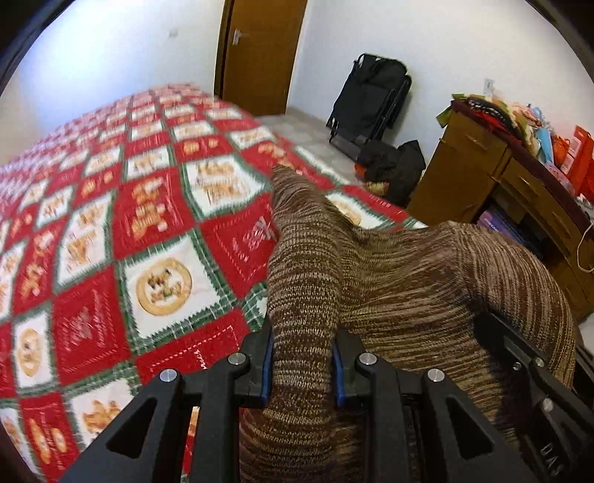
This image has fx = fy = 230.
> Which sits in front relative to the camera, point (245,360) or point (195,353)?
point (245,360)
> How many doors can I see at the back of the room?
There is one door at the back of the room.
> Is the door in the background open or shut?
The door looks shut.
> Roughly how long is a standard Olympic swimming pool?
50 metres
> Of the two, point (400,295) and point (274,69), which one is farther back?
point (274,69)
> Depth-wise, which is further back, the red patchwork quilt at pixel (111,238) or the wooden cabinet at pixel (479,175)?
wooden cabinet
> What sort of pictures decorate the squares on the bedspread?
Many of the squares show golden-brown teddy bears.
> Is point (313,287) nearer to the camera than the brown knit garment at pixel (390,282), or the other way round?
point (313,287)
